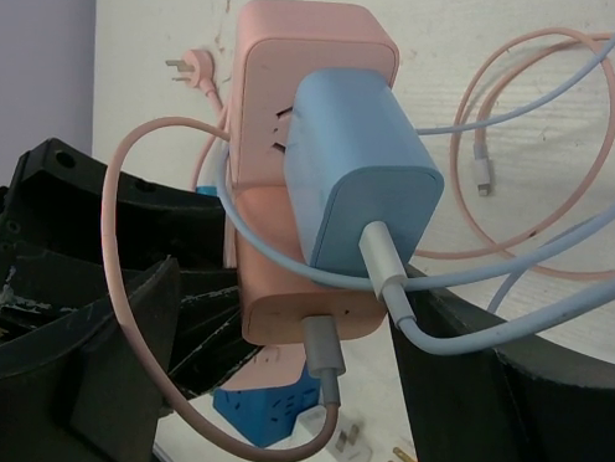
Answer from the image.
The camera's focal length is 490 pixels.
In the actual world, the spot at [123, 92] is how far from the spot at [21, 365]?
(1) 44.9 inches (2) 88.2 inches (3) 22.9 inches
(3)
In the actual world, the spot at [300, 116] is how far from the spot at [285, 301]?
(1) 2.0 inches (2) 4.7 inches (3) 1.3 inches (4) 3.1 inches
(1)
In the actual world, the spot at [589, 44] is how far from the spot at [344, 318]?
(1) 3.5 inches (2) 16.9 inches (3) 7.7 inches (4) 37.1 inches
(3)
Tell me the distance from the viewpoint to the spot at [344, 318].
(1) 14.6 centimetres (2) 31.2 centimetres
(1)
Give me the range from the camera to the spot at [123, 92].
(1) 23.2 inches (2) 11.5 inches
(1)
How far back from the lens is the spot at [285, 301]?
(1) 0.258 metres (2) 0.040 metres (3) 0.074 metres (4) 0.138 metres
(4)
